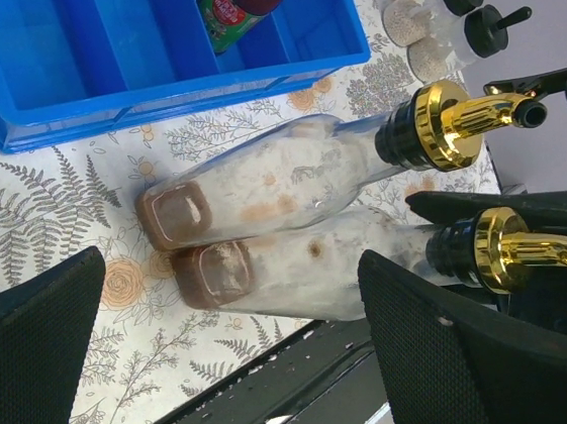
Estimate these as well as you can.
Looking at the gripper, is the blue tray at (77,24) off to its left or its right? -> Left
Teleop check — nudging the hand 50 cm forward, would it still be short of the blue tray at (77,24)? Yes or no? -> No
